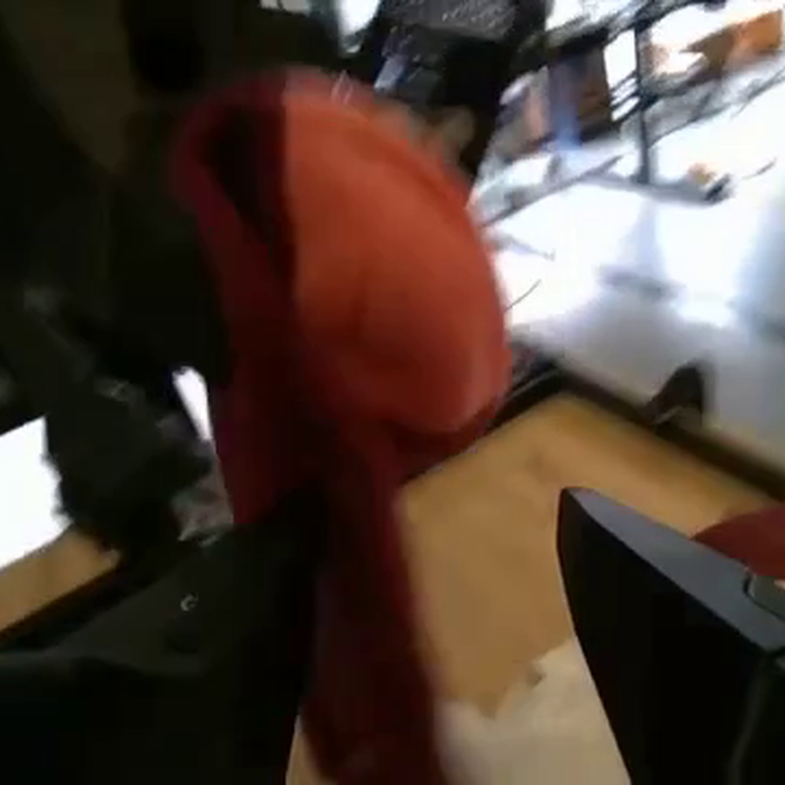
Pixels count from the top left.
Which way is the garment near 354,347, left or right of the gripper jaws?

left

